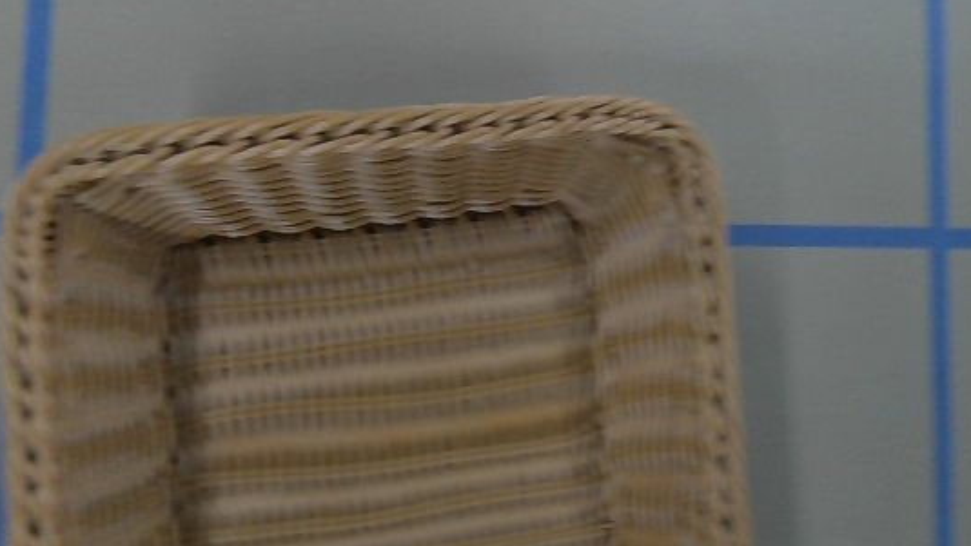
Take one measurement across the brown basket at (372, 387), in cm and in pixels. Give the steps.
Physical size ≈ 25.7 cm
Opposite edges: (8, 414), (736, 384)
Size in pixels = √((736 - 8)² + (414 - 384)²) = 729 px
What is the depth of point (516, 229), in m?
0.38
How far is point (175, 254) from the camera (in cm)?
34.5
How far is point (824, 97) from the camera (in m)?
0.43
